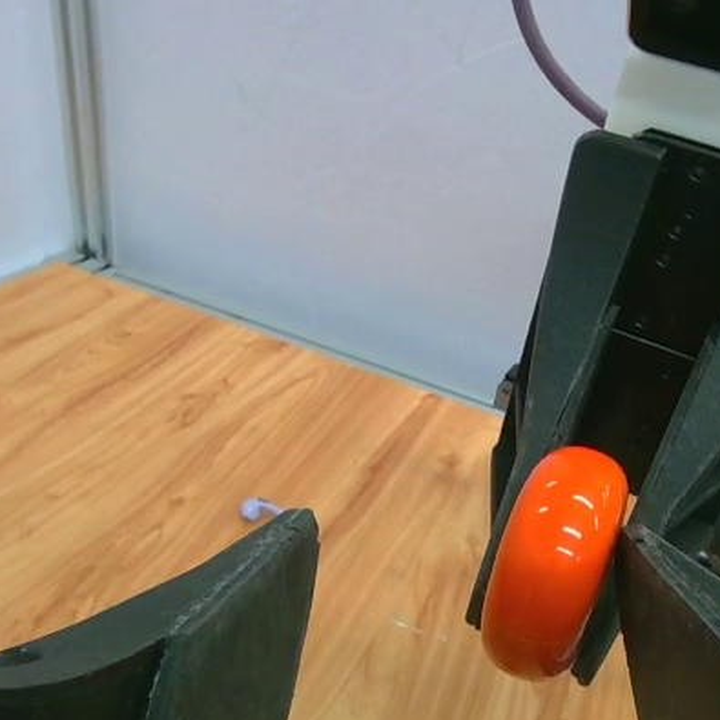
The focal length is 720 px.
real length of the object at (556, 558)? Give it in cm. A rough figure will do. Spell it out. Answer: five centimetres
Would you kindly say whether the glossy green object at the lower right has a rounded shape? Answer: It is rounded, but orange, not green.
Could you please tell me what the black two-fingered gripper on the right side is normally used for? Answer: It is used to grasp and hold objects.
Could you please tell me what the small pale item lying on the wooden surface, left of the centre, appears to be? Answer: A white earbud
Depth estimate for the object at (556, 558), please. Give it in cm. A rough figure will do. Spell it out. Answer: thirteen centimetres
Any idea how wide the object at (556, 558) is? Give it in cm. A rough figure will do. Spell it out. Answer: two centimetres
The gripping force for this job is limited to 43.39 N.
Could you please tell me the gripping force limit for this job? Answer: 43.39 N
